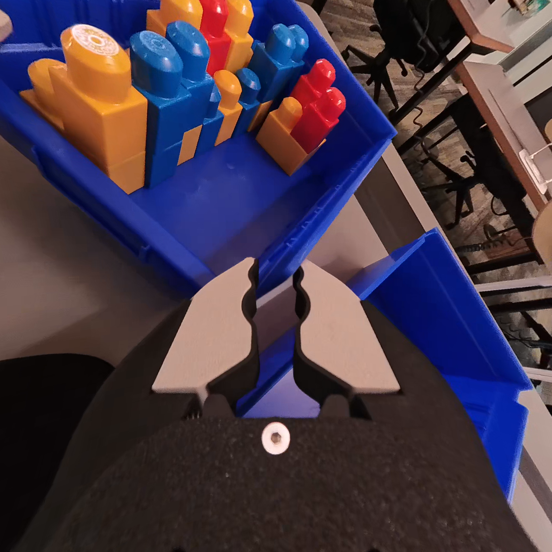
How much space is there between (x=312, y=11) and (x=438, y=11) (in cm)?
118.1

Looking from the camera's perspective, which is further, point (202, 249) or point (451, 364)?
point (451, 364)

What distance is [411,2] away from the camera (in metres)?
1.15

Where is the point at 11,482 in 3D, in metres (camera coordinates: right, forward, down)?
(-0.147, 0.129, 0.115)

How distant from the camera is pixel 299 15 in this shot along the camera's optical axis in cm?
24.9

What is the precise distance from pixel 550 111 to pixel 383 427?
8.502 feet

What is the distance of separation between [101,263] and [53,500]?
0.616ft

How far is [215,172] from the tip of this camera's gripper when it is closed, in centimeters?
16.1

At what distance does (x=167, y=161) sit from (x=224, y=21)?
120mm

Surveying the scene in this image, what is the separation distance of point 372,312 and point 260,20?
0.36 metres

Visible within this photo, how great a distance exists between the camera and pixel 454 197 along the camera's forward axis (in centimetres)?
220.6

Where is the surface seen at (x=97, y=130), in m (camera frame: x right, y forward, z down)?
(-0.100, 0.129, -0.081)

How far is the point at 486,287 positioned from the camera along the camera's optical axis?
33.6 cm

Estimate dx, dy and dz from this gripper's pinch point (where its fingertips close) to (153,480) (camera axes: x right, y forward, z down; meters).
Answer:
(-0.023, -0.100, 0.047)

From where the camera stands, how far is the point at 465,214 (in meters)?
2.16

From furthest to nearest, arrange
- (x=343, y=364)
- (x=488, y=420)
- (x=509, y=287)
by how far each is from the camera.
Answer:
(x=509, y=287)
(x=488, y=420)
(x=343, y=364)

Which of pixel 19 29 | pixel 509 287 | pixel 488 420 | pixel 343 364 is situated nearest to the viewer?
pixel 343 364

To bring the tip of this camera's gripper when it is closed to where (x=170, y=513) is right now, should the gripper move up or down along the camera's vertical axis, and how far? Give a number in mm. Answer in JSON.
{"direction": "down", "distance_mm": 50}

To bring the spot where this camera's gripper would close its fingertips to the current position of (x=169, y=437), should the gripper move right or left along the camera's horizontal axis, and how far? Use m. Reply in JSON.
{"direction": "left", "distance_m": 0.023}

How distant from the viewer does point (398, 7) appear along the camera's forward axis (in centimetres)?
144.8

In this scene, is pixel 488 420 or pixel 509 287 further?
pixel 509 287

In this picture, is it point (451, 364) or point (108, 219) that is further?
point (451, 364)

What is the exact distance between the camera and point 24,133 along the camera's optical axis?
0.390 ft

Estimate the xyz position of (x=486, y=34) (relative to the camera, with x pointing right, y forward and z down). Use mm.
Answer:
(969, 1064, -1111)

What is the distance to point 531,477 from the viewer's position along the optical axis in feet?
1.27

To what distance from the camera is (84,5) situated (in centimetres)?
14.4

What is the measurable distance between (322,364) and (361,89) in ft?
1.05
